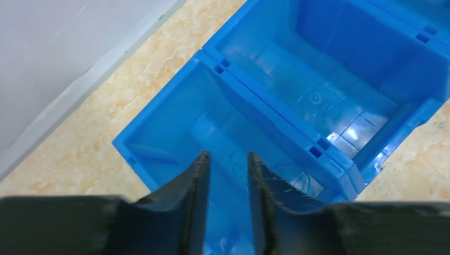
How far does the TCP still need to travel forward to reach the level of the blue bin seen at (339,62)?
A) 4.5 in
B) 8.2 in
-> B) 8.2 in
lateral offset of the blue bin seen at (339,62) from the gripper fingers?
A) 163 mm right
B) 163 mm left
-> A) 163 mm right
